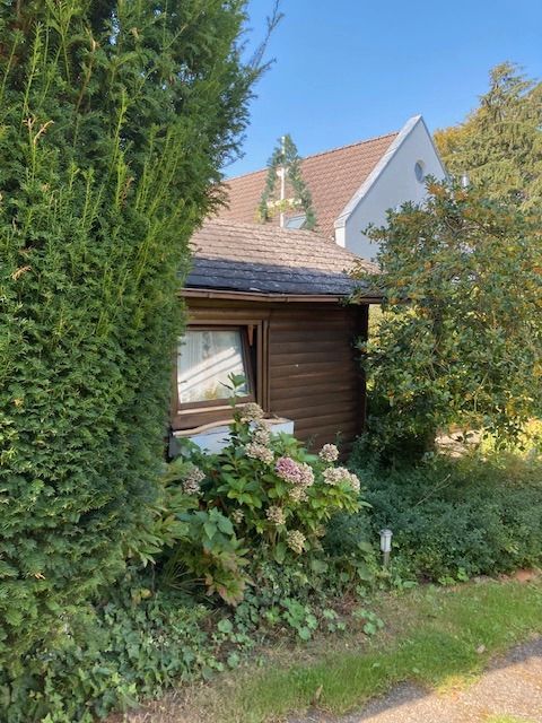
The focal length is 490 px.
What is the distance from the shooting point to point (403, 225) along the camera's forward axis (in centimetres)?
625

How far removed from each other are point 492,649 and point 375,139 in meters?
15.5

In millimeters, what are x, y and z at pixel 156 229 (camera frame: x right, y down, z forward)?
(-540, -620, 2309)

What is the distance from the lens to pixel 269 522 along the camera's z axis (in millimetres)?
3689

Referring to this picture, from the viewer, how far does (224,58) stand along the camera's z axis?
8.93 feet

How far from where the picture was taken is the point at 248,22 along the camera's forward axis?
294cm

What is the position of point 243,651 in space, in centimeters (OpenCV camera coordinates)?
(-18, 192, 325)

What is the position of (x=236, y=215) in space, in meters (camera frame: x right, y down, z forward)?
(-1.18, -5.03, 16.84)

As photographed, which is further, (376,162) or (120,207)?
(376,162)

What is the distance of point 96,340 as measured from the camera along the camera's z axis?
2.23m

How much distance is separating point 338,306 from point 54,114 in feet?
16.6

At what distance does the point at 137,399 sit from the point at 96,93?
57.4 inches

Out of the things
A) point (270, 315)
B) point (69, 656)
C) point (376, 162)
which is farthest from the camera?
point (376, 162)

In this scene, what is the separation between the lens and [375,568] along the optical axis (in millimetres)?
4219

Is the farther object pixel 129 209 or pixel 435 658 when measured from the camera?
pixel 435 658

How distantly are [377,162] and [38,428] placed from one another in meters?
14.8

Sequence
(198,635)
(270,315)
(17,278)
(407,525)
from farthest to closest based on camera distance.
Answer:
(270,315)
(407,525)
(198,635)
(17,278)

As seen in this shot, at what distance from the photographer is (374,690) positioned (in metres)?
3.00

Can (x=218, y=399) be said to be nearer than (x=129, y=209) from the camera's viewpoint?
No

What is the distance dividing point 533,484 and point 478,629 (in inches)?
123

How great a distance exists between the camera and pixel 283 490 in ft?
12.2

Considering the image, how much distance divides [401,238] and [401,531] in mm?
3586

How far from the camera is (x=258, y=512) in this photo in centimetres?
383
